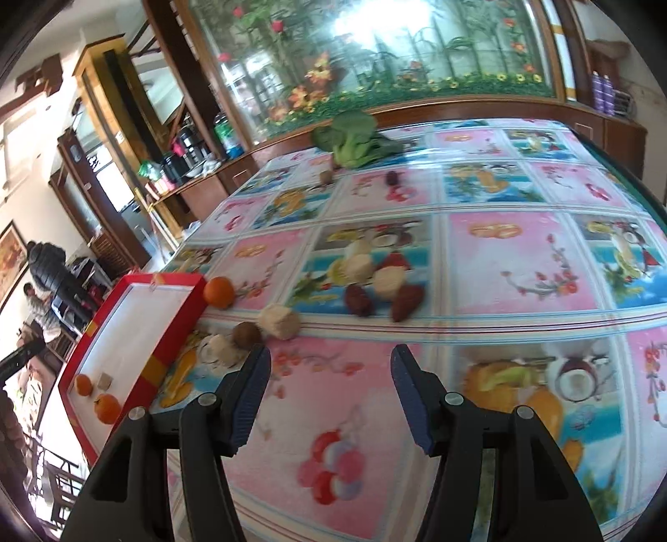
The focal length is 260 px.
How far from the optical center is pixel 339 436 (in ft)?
0.427

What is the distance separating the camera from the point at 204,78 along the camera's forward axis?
112.9 centimetres

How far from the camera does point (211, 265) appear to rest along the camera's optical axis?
0.347 metres

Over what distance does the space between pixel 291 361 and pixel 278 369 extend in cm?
1.2

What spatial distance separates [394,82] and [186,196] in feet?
4.838

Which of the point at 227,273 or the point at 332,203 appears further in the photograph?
the point at 332,203

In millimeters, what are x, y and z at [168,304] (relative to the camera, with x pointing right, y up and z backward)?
(-217, -31, -294)

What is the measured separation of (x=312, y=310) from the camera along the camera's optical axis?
0.212 meters

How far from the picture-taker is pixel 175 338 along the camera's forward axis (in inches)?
8.96

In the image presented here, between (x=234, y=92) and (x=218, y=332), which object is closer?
(x=218, y=332)

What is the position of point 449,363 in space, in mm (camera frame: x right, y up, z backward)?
(72, -50, -139)

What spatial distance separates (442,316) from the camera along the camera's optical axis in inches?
6.48

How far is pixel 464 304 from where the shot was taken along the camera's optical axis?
0.164 metres

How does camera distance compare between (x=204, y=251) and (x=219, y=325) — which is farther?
(x=204, y=251)

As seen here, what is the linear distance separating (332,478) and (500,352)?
12.3 cm

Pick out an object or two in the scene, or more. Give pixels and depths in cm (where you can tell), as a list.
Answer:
- fruit-print tablecloth (520, 259): 16.9 cm
- brown round fruit (246, 333): 19.2 cm
- beige cube (105, 380)
- green leafy vegetable (354, 138): 37.9 cm
- tray (179, 321): 23.4 cm

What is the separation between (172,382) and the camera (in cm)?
20.4

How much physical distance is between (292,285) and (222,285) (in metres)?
0.073
